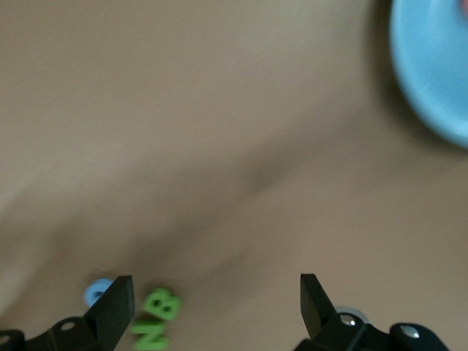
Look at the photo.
Prompt: What's the distance between the gripper's fingertips and the blue plate near 428,28? (in cm) No need to be exact.
Response: 23 centimetres

